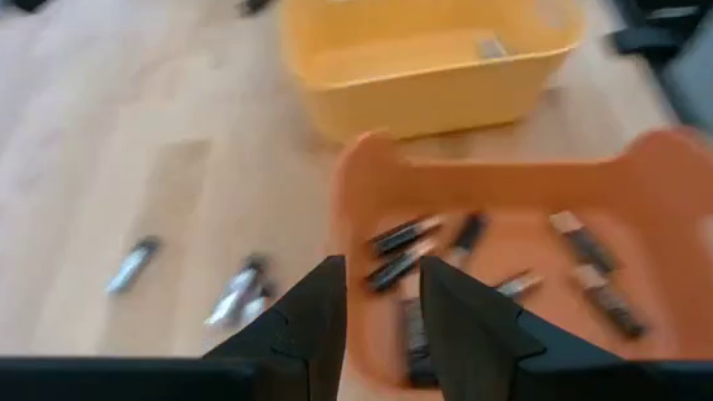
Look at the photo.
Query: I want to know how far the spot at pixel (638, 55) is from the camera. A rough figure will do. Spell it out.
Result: thirty-eight centimetres
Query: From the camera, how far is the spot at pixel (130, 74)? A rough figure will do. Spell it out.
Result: forty-one centimetres
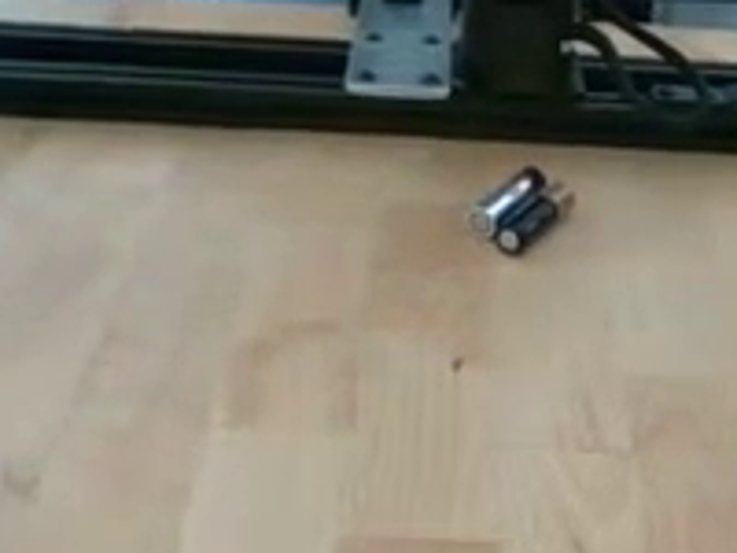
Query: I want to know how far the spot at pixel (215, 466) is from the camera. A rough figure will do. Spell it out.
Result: thirty-eight centimetres
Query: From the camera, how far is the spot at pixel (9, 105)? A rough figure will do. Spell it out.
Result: sixty-one centimetres
